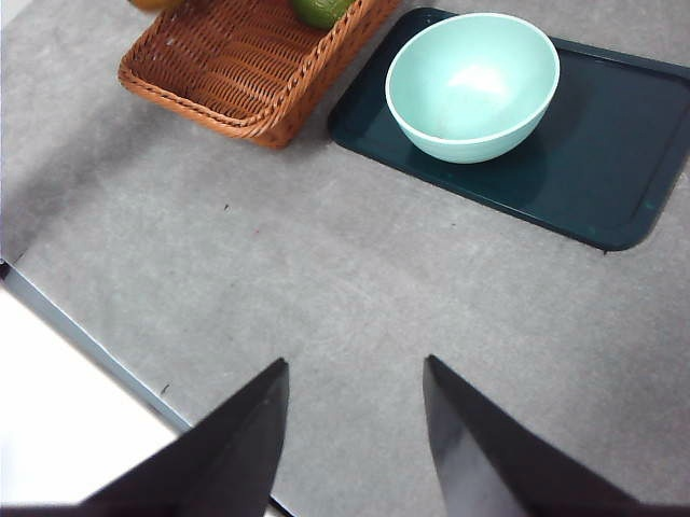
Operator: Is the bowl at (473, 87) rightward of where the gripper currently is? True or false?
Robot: True.
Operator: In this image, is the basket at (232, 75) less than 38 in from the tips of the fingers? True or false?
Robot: True.
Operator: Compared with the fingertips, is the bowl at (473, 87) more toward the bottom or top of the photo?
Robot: Top.
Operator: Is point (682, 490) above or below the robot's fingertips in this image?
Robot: Below.
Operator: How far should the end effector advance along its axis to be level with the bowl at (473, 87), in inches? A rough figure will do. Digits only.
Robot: 13
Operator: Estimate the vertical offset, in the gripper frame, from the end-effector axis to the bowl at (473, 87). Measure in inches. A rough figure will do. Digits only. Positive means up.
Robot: 2
